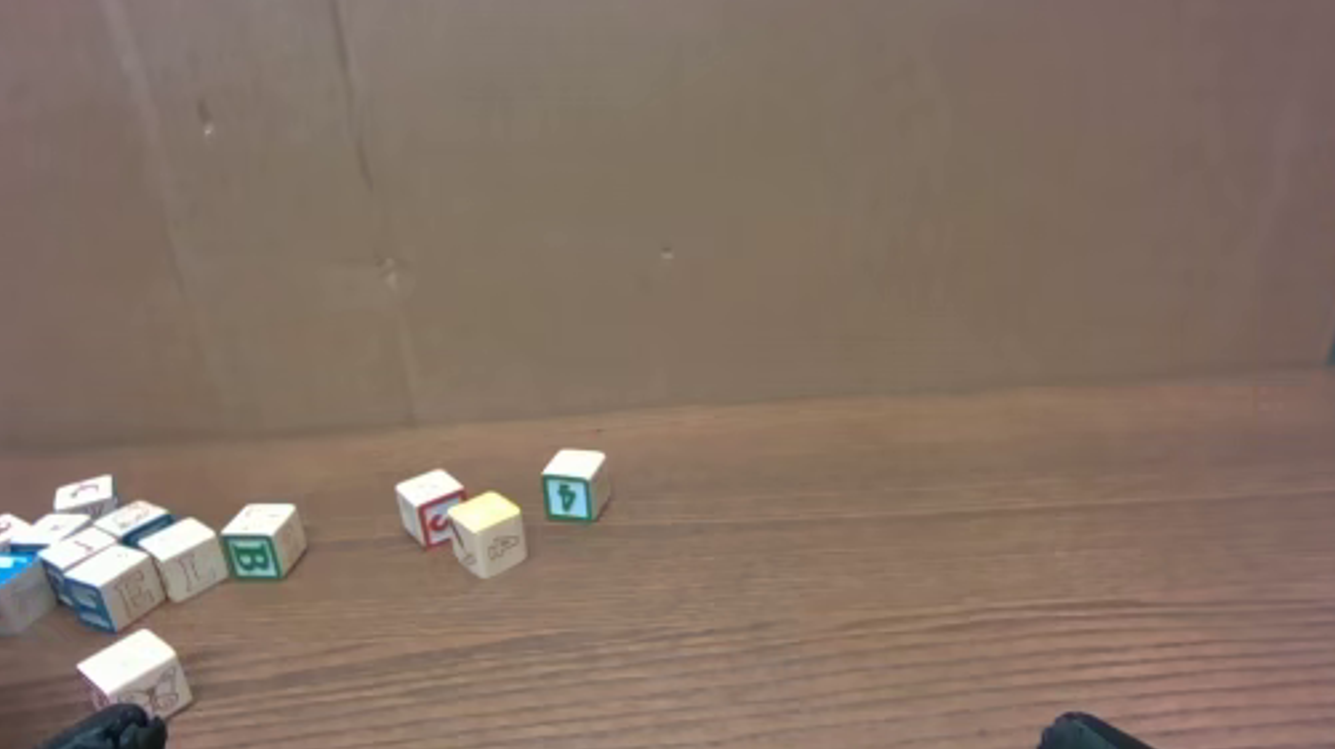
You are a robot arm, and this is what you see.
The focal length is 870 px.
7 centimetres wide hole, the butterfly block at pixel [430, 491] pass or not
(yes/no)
yes

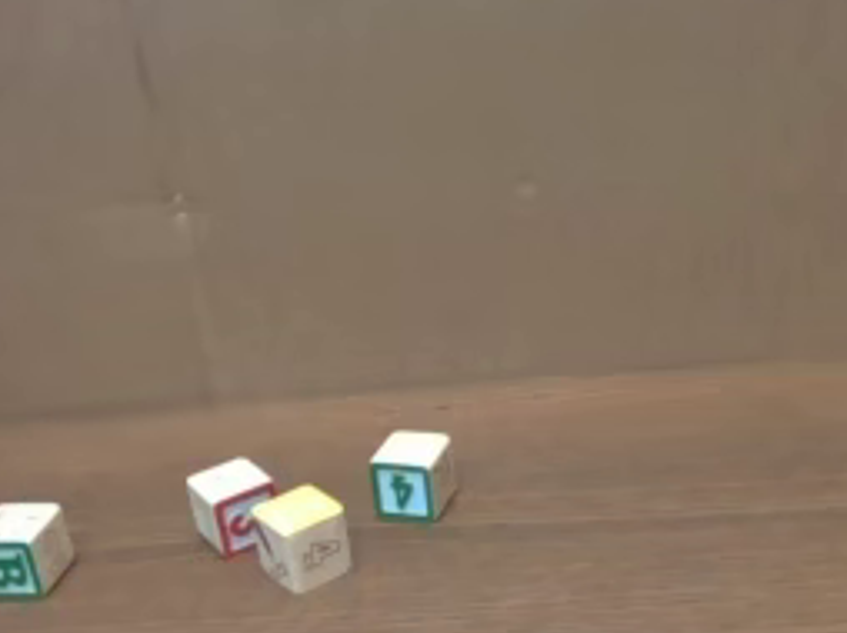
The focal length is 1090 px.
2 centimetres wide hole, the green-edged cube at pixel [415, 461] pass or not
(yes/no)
no

